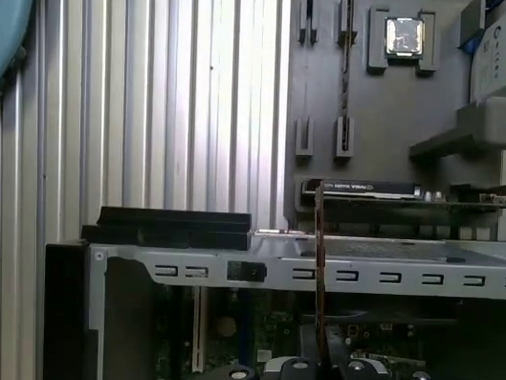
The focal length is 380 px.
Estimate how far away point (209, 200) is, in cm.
35.7
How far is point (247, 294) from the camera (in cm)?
34.4
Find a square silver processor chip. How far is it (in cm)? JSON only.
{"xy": [404, 32], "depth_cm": 33.7}
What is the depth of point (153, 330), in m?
0.342
